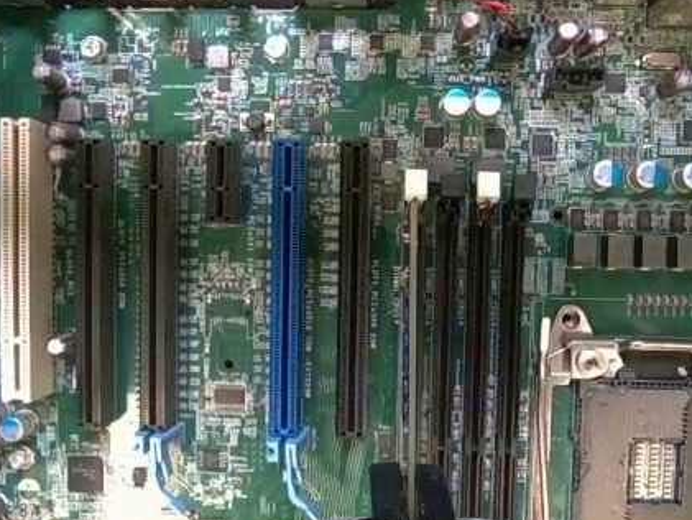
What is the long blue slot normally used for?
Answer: It is normally used to connect an expansion card to the computer.
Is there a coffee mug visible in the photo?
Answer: No, there is not.
Any idea how far the motherboard at (245, 298) is from the spot at pixel (48, 229)? (Unit: centimeters)
Answer: 6.5
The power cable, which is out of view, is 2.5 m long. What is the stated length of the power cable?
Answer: 2.5 m
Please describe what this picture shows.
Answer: The picture shows a close view of a computer circuit board with several long vertical slots, many small electronic components, and part of a dark gripper at the bottom edge.
